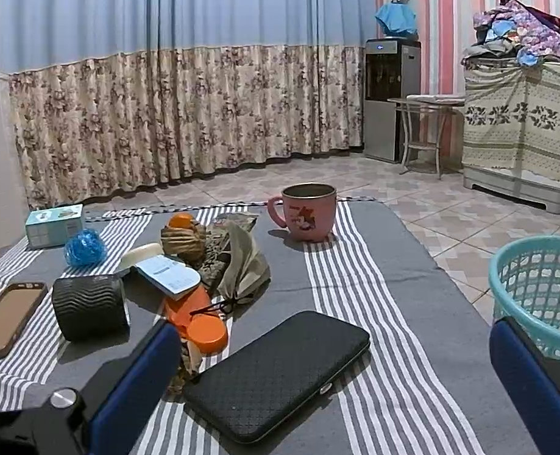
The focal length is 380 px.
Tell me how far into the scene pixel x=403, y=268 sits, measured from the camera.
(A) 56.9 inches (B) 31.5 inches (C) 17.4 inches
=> (C) 17.4 inches
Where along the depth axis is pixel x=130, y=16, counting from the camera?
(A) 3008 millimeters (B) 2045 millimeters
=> (B) 2045 millimeters
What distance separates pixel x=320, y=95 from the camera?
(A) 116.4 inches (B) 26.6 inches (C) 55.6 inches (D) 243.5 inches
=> (A) 116.4 inches
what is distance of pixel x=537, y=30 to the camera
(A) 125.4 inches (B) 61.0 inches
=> (B) 61.0 inches
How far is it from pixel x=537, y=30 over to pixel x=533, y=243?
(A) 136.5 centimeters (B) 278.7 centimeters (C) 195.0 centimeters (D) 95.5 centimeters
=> (C) 195.0 centimeters
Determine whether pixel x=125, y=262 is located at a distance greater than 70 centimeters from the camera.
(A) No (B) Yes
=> (A) No
